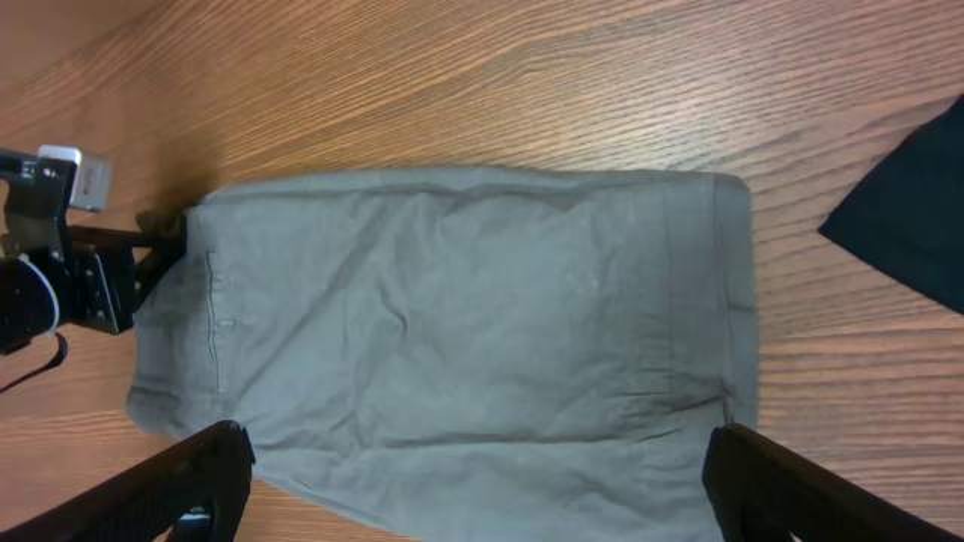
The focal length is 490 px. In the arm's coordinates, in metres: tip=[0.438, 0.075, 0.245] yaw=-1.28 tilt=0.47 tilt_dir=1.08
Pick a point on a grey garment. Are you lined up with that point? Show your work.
Grey garment: pixel (463, 331)
Where the gripper would land: (604, 285)
Error right in the picture ≈ -0.098 m
Error up in the picture ≈ -0.038 m
Picture right, in the arm's axes = (cos(yaw), sin(yaw)) = (cos(-1.28), sin(-1.28)) = (0.287, -0.958)
Picture up, in the arm's axes = (-sin(yaw), cos(yaw)) = (0.958, 0.287)
Move = error right × picture right + error up × picture up = -0.098 × (0.287, -0.958) + (-0.038) × (0.958, 0.287) = (-0.065, 0.083) m
Target = tip + move = (0.438, 0.075) + (-0.065, 0.083) = (0.373, 0.158) m
Length of the move = √((-0.065)² + 0.083²) = 0.105 m
Lined up (within 0.02 m)? 0.105 ≥ 0.02, so no
